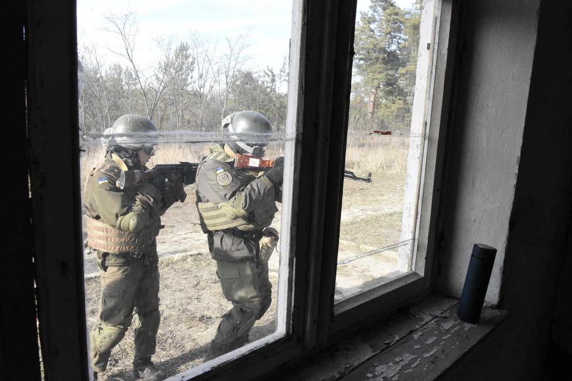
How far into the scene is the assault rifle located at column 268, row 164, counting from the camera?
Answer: That's 131.3 inches.
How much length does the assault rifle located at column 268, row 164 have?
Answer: Approximately 39.0 inches.
